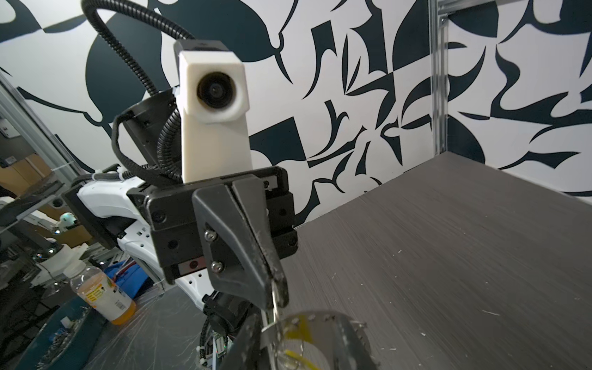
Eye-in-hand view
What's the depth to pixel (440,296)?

As far as I can tell, pixel (440,296) is 439 mm from the camera.

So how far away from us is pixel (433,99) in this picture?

The camera depth at pixel (433,99) is 783 mm.

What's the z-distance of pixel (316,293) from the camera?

From the viewpoint of this photo, pixel (316,293) is 533 mm away.

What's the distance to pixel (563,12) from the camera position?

The camera depth at pixel (563,12) is 456 mm.

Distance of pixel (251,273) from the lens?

Pixel (251,273) appears at a camera distance of 109 mm.

